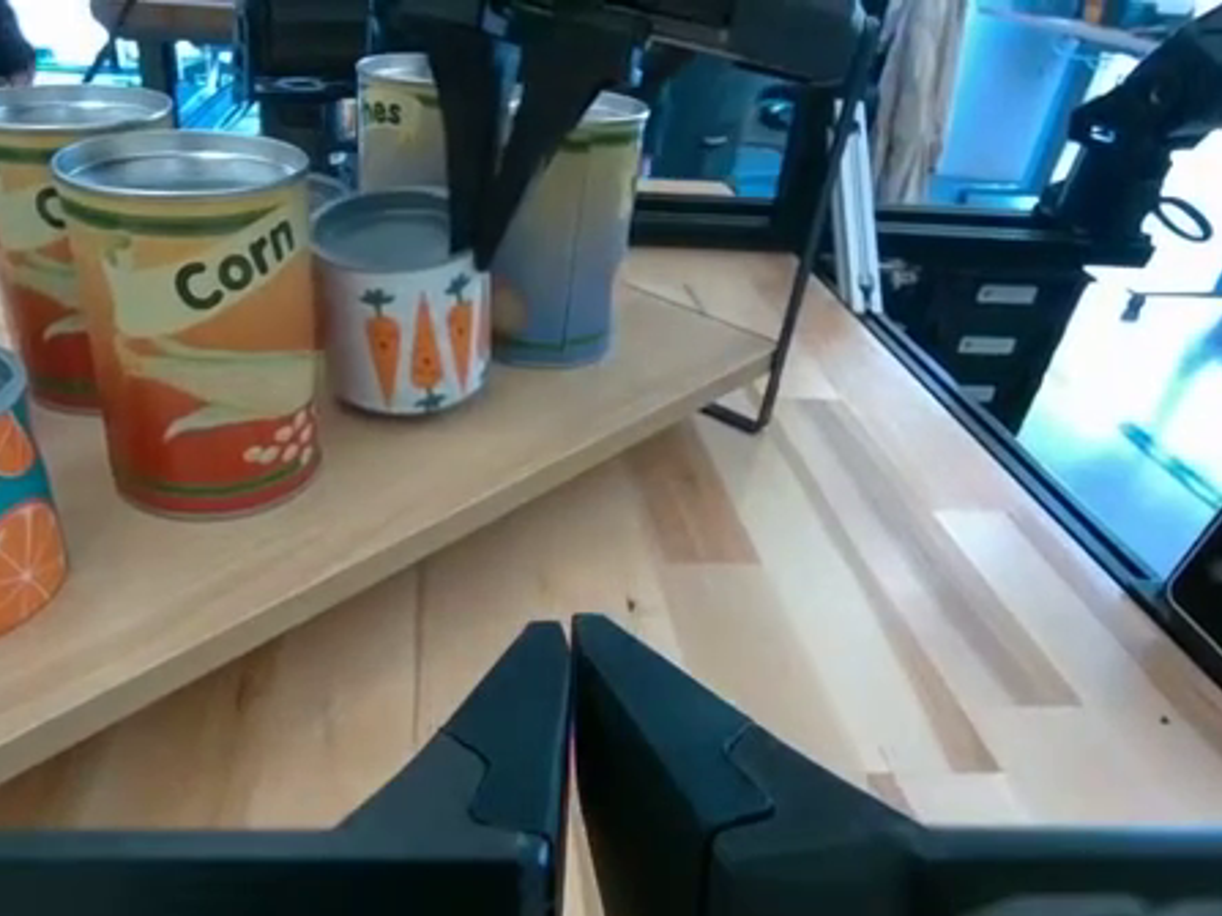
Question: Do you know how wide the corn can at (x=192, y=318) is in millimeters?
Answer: 62 millimeters

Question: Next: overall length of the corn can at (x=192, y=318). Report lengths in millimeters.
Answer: 112 millimeters

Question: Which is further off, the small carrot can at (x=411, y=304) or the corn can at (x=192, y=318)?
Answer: the small carrot can

